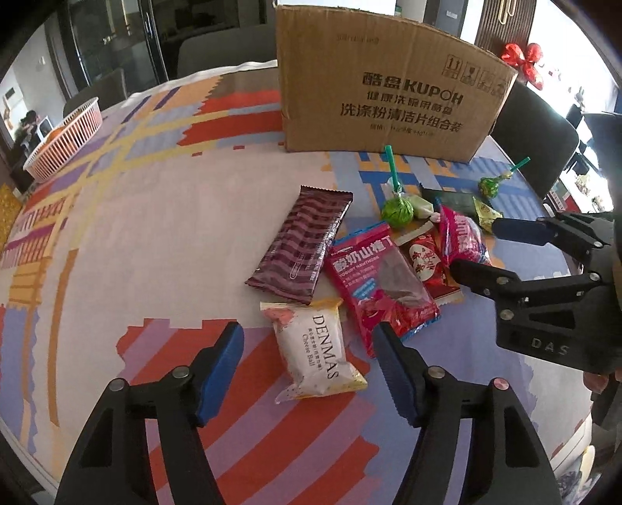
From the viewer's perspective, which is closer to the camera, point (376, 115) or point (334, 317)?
point (334, 317)

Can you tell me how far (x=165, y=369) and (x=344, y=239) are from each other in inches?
6.10

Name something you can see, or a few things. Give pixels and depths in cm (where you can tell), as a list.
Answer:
- small red packet (427, 264): 14.8 cm
- brown striped bar (301, 242): 16.2 cm
- white basket (64, 141)
- white cheese-ball packet (317, 351): 11.4 cm
- patterned tablecloth (155, 232): 18.0 cm
- cardboard box (388, 89): 15.8 cm

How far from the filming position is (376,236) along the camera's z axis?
0.161m

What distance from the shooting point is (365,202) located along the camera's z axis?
19.6cm

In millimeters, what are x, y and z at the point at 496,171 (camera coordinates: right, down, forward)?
(265, -131, 239)

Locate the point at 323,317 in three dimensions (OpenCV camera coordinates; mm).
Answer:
(8, 29, 128)

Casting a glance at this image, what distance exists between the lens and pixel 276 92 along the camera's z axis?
1.031 ft

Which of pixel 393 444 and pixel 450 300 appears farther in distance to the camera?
pixel 450 300

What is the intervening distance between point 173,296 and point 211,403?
0.368 feet

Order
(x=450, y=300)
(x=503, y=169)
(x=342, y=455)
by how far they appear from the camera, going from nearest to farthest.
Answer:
1. (x=342, y=455)
2. (x=450, y=300)
3. (x=503, y=169)

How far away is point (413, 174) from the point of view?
8.58 inches

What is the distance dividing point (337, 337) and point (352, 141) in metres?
0.190

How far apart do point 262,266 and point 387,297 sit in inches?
3.26

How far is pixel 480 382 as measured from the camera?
0.124m

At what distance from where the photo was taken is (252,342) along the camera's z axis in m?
0.142

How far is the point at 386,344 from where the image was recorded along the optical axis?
3.68 inches

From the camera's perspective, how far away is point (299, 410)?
0.122m
